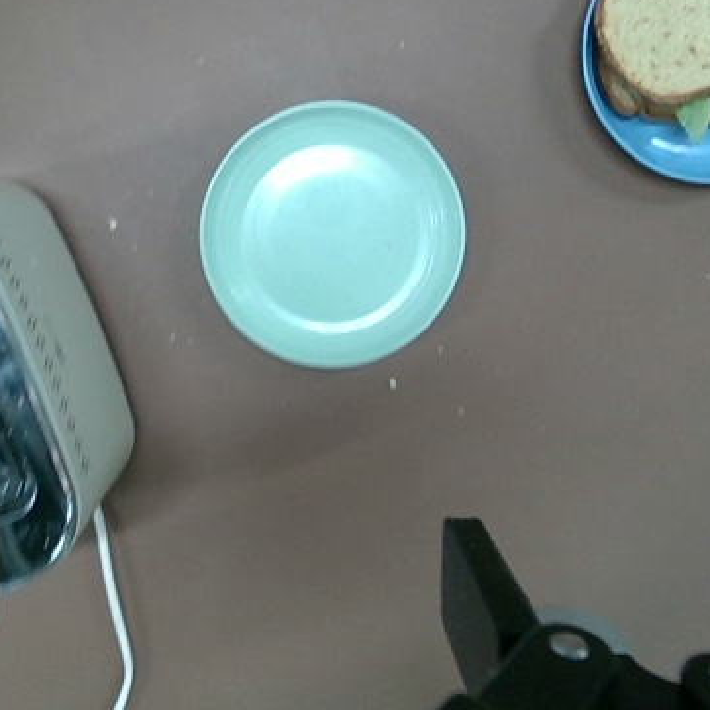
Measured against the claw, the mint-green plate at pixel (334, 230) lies right.
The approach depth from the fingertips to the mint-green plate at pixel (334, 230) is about 43 cm.
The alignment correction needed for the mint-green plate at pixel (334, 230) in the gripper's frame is 6 cm to the right and 4 cm up.
